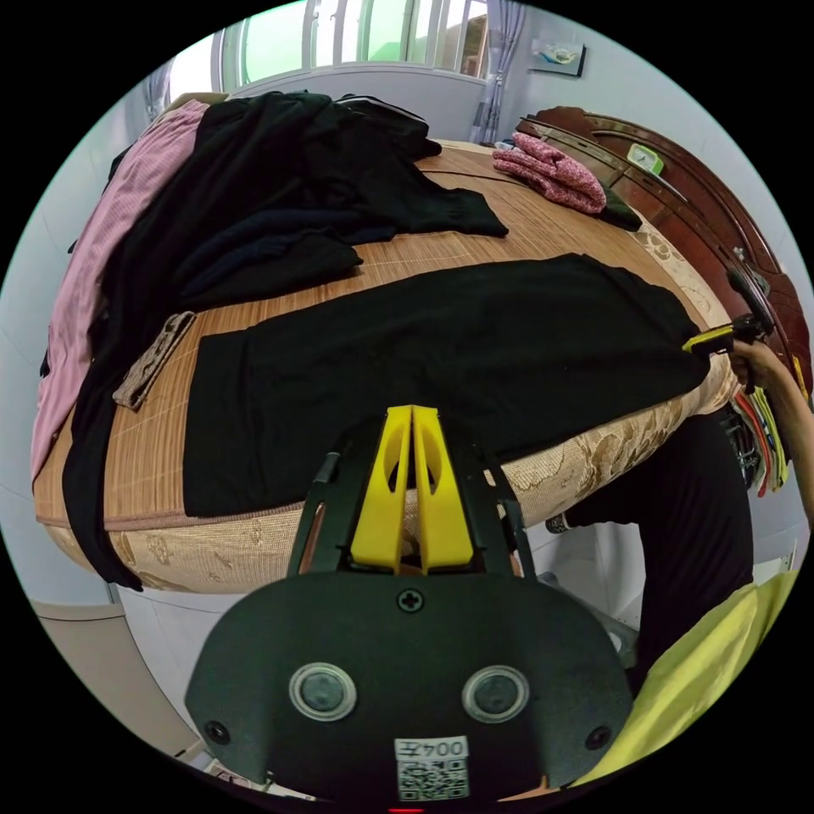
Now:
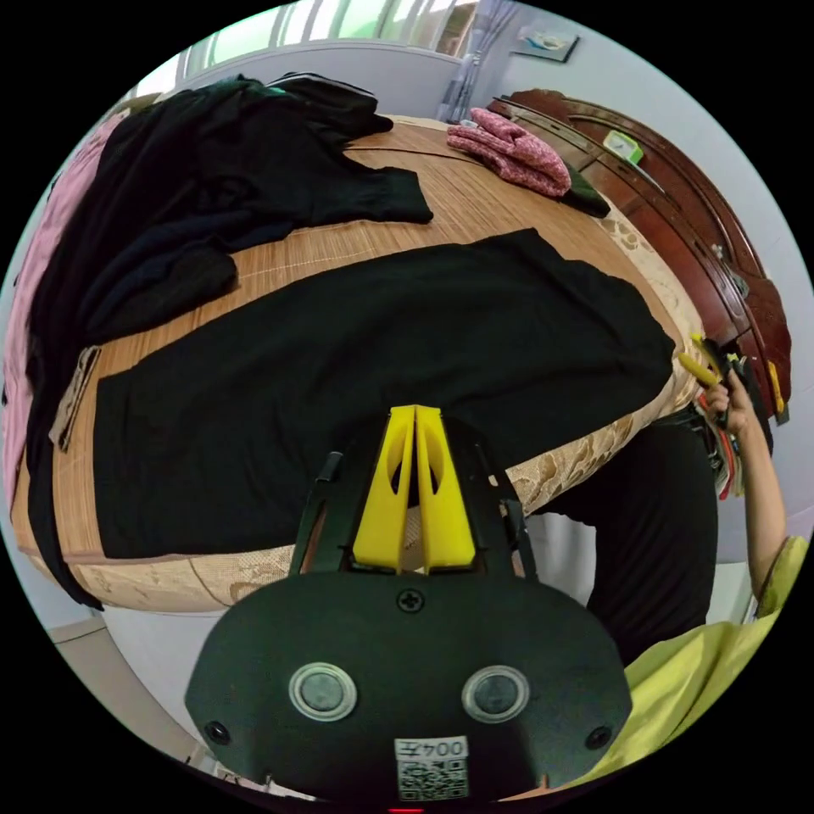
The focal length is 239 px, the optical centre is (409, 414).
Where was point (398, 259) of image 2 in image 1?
[493, 266]
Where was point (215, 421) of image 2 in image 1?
[366, 371]
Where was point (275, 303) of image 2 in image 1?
[407, 286]
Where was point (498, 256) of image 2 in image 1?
[567, 265]
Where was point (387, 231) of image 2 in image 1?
[475, 242]
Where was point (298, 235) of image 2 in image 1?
[402, 238]
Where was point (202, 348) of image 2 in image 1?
[341, 314]
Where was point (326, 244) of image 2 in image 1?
[430, 248]
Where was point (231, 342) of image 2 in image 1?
[373, 311]
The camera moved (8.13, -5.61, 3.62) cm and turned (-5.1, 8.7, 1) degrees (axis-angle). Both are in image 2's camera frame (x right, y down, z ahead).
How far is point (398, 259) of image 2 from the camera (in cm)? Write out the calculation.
Match in image 1: (493, 266)
Lens distortion: too large to triangulate
Depth by eye ≈ 22.4 cm
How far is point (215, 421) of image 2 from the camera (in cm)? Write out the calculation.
Match in image 1: (366, 371)
Lens distortion: too large to triangulate
Depth by eye ≈ 14.5 cm
